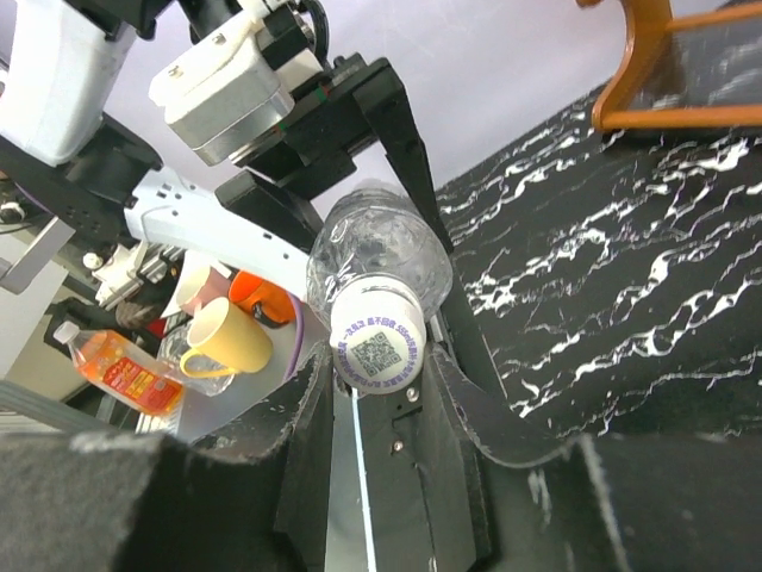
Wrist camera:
Prompt: Please tell me the depth of the small white cap at <67, 330> as seen from the camera. (in inches) Number only.
Response: 27.3

Prompt: Is the bottle at <104, 356> small enough across to fit a 1.4 in opening? (yes/no)
Response: No.

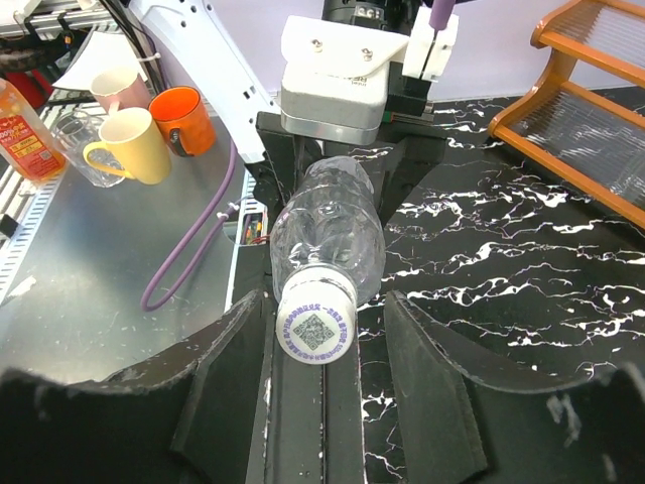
Prompt: Please tell me the depth of the bottle at <328, 244> as seen from the camera. (in inches) Number only.
Response: 7.0

Prompt: Is the white cap at <316, 310> small enough across to fit a 0.5 in opening? (yes/no)
Response: No.

